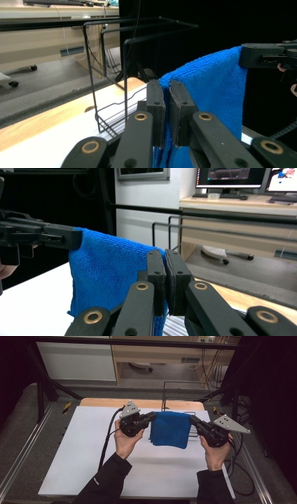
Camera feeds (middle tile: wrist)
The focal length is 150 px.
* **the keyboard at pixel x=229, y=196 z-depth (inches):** 55
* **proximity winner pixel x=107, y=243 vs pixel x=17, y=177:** pixel x=107, y=243
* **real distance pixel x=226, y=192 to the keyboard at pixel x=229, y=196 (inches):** 9
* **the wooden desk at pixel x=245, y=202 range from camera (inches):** 46
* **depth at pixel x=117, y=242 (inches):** 6
